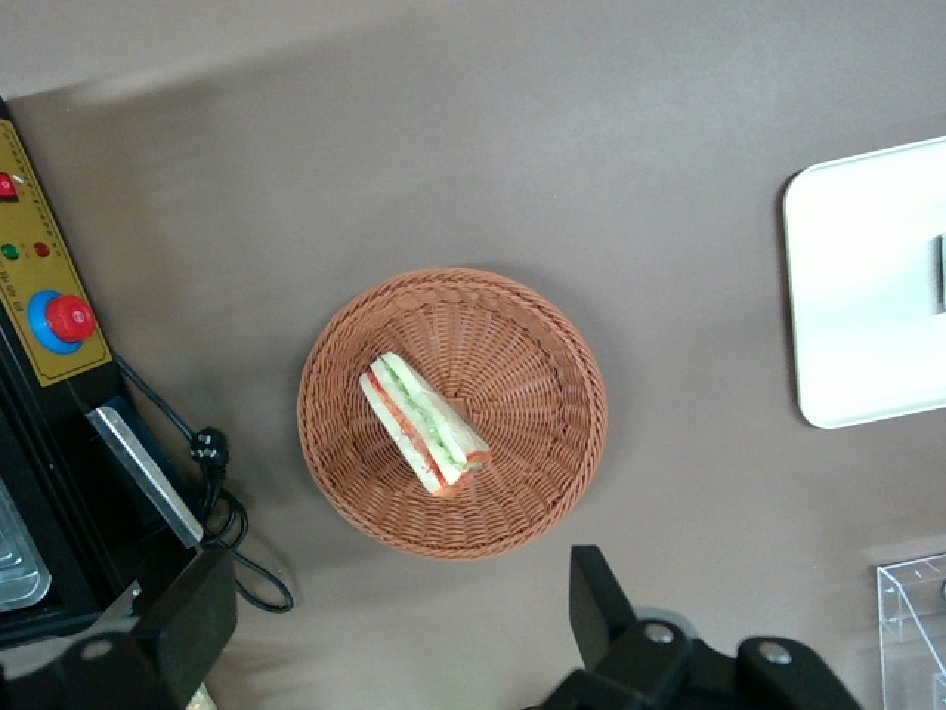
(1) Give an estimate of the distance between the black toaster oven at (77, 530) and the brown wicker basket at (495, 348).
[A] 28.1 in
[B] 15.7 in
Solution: B
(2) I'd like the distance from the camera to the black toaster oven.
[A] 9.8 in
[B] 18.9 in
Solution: B
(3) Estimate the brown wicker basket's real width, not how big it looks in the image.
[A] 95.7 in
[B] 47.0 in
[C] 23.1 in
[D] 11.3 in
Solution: D
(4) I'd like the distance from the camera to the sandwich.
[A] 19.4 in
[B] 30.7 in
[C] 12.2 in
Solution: A
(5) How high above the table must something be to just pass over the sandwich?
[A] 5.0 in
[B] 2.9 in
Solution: A
